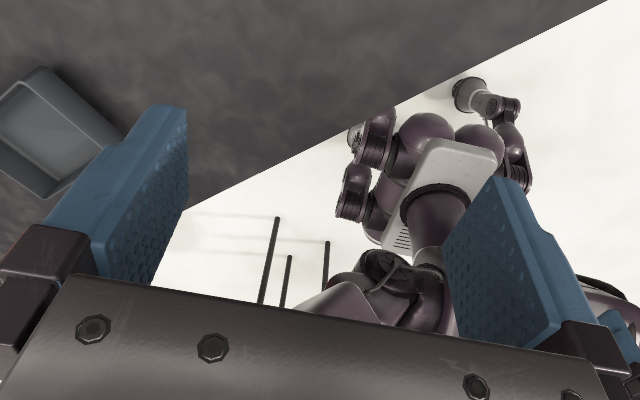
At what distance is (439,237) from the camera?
925 mm

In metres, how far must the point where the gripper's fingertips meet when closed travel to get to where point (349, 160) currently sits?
1.632

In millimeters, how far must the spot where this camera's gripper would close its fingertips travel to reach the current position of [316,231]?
1966

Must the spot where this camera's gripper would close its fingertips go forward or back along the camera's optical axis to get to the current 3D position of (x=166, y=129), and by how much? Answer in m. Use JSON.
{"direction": "back", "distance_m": 0.027}

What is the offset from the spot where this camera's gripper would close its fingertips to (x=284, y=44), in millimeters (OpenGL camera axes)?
(-49, 194, -366)

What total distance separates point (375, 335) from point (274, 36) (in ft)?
1.597

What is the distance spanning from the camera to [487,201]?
0.396ft

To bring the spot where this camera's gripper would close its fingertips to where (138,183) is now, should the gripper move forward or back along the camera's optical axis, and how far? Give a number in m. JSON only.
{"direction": "back", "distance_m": 0.042}

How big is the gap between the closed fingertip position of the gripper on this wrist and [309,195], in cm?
178.3

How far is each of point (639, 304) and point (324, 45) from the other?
109.25 inches

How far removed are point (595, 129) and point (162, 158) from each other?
1.873m

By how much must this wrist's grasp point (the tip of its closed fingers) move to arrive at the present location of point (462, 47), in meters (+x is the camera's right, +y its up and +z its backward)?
(0.174, 0.185, -0.352)

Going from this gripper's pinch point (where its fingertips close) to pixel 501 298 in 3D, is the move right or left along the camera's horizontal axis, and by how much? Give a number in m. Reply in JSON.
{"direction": "right", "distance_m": 0.045}

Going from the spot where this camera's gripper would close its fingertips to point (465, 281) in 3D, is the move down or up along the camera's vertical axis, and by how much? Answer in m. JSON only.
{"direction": "down", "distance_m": 0.031}

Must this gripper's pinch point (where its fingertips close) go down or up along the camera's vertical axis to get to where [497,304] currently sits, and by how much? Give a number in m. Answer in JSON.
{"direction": "down", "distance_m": 0.033}

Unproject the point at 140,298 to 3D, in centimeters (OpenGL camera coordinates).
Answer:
(-2.9, -1.6, -6.3)

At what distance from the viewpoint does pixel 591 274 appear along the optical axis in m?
2.173

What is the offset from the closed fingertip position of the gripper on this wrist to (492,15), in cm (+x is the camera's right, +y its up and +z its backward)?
(19.9, 21.2, -32.5)

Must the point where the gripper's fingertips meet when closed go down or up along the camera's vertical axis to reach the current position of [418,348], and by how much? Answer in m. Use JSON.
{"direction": "down", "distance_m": 0.030}

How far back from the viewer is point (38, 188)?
624mm
